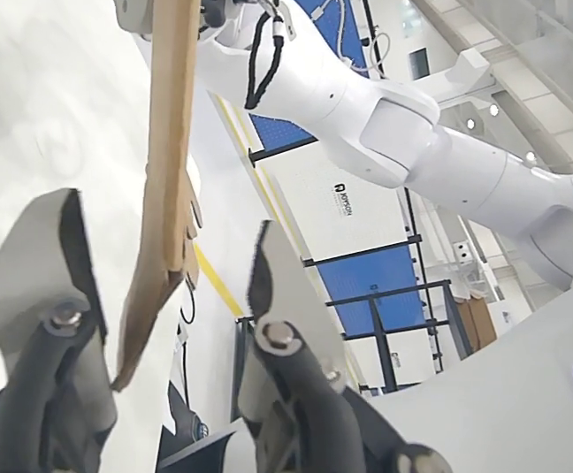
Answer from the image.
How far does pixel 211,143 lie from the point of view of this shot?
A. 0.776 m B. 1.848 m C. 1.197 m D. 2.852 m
D. 2.852 m
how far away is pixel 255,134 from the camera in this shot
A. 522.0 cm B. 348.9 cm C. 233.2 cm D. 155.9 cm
B. 348.9 cm
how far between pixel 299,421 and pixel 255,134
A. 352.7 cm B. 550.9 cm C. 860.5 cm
A. 352.7 cm
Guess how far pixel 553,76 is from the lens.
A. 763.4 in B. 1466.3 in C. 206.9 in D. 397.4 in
C. 206.9 in
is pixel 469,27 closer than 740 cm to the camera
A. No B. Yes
B. Yes
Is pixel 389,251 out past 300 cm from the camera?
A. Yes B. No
A. Yes
